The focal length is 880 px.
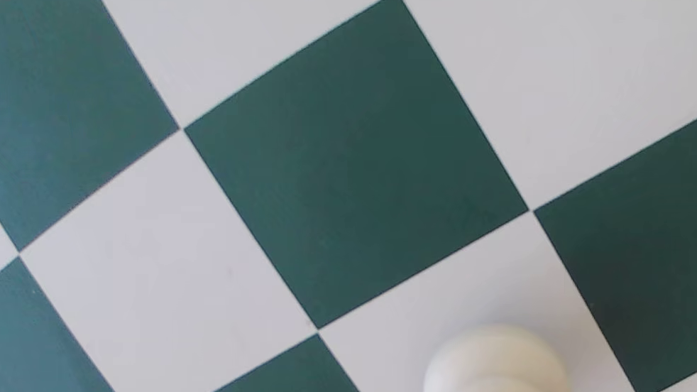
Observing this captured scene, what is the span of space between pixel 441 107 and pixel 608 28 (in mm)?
25

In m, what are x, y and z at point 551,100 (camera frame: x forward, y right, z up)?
(0.117, 0.027, 0.013)

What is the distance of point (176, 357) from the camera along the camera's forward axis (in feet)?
0.438

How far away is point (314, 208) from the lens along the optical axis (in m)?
0.124

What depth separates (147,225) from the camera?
12.8 centimetres

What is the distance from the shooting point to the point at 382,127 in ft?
0.394

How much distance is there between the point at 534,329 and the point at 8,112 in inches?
3.45

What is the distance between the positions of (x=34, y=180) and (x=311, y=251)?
46 mm

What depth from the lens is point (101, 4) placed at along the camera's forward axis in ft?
0.391

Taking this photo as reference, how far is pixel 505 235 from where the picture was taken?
0.402 feet

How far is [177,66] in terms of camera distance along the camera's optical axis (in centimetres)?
12.1

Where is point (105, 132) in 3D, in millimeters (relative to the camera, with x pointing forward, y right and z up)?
(124, -36, 10)

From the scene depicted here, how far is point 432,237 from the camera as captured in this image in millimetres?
124

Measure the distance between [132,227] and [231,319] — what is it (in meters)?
0.021

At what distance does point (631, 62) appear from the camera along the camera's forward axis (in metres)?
0.114

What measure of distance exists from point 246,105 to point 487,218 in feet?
0.123

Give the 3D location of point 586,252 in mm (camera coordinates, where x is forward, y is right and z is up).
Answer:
(122, 34, -8)

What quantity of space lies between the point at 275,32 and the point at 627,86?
4.9 centimetres
